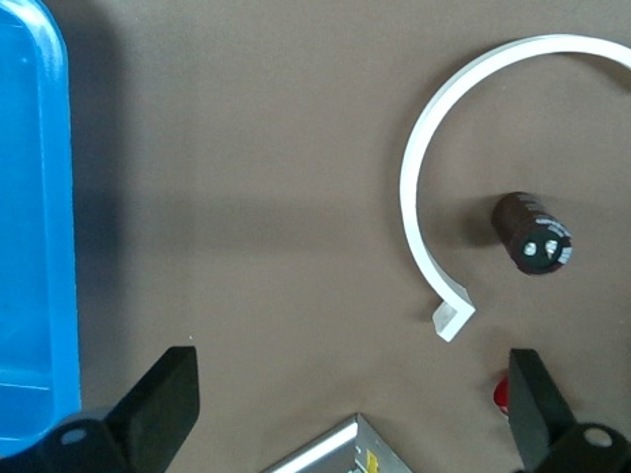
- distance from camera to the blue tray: 0.308 metres
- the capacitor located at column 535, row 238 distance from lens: 0.253 metres
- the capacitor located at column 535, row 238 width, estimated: 0.027 metres
